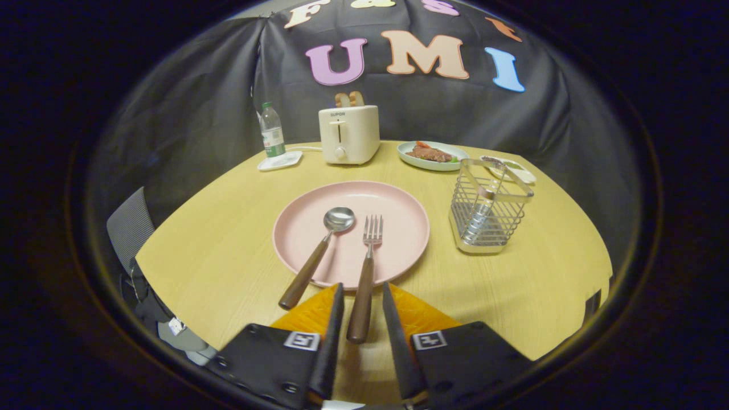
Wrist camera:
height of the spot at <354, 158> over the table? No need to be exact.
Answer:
0.03 m
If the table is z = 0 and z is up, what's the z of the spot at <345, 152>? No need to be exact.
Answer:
0.05 m
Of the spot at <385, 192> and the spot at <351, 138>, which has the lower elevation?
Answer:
The spot at <385, 192>
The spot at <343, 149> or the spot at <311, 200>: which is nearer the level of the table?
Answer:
The spot at <311, 200>
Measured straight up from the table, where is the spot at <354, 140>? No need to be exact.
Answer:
0.08 m
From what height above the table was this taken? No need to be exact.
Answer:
0.19 m
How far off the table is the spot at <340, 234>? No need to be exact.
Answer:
0.00 m
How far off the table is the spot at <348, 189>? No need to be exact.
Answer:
0.02 m
